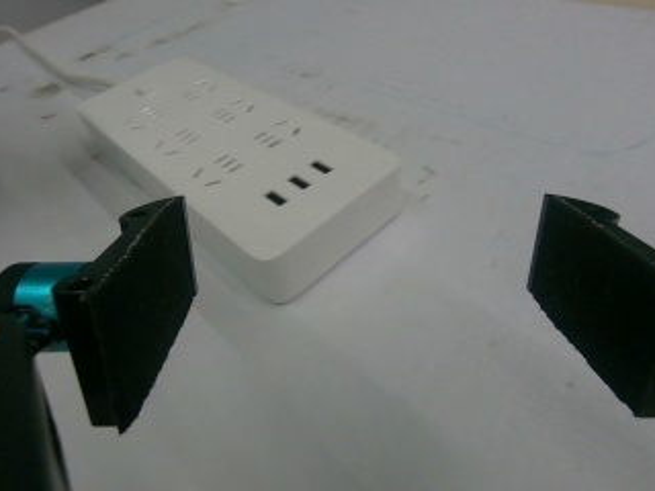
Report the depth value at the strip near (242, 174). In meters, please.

0.22 meters

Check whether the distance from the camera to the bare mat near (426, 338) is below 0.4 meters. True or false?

true

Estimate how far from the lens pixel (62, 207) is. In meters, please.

0.27 meters

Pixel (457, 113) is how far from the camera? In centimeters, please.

28 centimeters

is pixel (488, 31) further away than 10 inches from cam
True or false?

true

